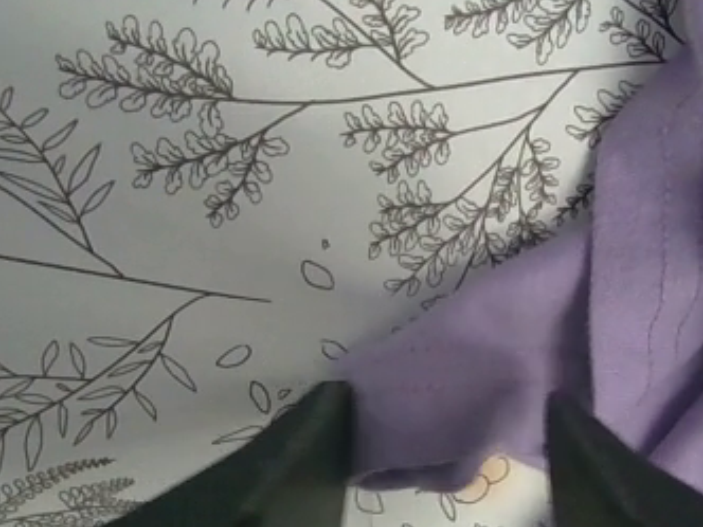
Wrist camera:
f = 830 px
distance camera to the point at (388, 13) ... 14 cm
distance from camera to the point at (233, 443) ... 16 cm
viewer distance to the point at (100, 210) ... 14 cm
